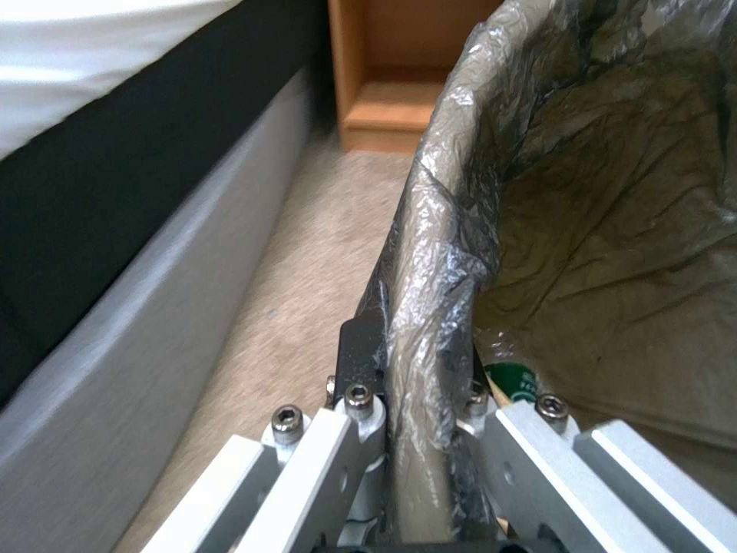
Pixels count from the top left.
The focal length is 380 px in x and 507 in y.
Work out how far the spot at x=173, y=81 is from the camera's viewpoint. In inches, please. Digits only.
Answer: 16.8
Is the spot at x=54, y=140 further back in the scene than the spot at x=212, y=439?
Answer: no
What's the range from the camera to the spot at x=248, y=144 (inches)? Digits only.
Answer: 23.9
